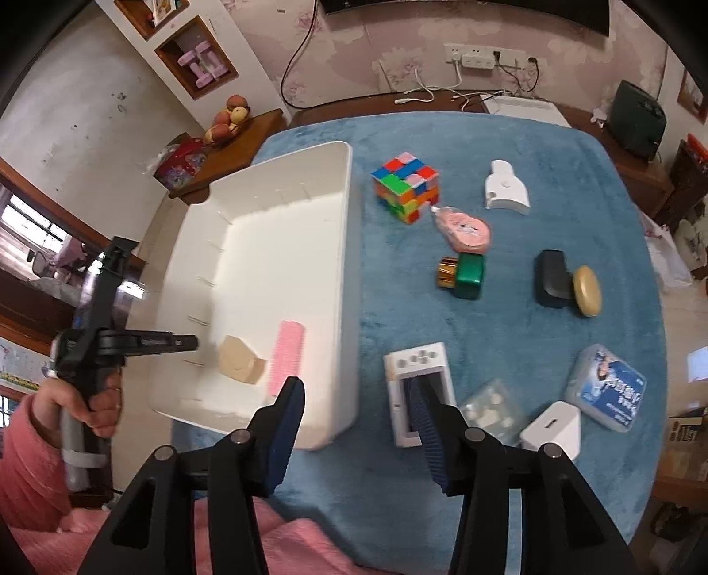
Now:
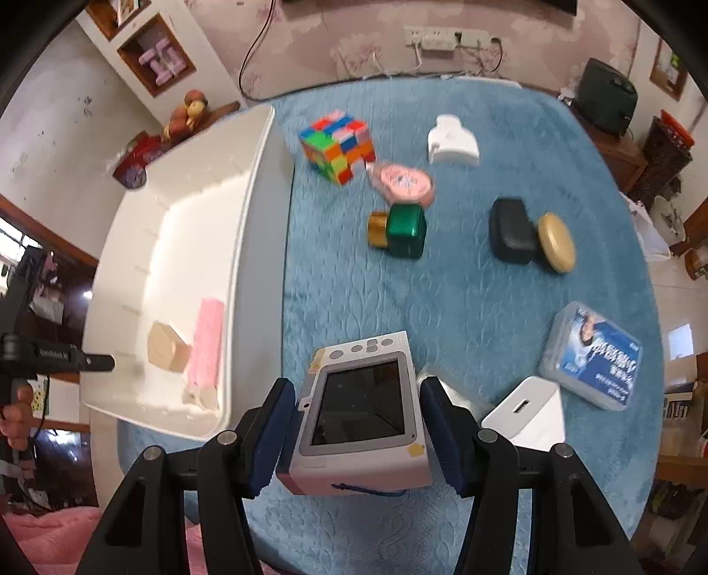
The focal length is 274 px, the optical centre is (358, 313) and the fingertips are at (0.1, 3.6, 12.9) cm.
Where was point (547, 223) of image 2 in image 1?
[581, 275]
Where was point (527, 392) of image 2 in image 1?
[555, 413]
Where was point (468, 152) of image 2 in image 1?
[520, 202]
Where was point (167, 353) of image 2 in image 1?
[244, 366]
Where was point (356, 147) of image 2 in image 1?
[425, 192]
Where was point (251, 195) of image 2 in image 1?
[346, 235]
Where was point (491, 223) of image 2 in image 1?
[536, 272]
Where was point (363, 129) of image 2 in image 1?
[433, 177]
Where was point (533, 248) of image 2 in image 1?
[568, 296]
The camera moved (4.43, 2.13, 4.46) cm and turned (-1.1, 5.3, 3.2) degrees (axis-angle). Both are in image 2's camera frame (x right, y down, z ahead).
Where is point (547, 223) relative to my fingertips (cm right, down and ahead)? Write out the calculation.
In image 1: (581, 275)
Lens distortion: too large to triangulate
Estimated depth ≈ 17.8 cm
Right of the camera ≈ 15.7 cm
Down from the camera ≈ -7.5 cm
From the fingertips = (right, down, depth) − fingertips = (15.7, -7.5, 17.8) − (0.1, 3.6, 12.9) = (15.6, -11.1, 4.9) cm
If I closed now, would that point be between the fingertips? no
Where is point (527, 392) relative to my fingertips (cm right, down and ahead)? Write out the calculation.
In image 1: (555, 413)
Lens distortion: too large to triangulate
Estimated depth ≈ 14.9 cm
Right of the camera ≈ 11.1 cm
Down from the camera ≈ 5.2 cm
From the fingertips = (right, down, depth) − fingertips = (11.1, 5.2, 14.9) − (0.1, 3.6, 12.9) = (11.0, 1.6, 2.0) cm
If I closed now, would that point be between the fingertips? no
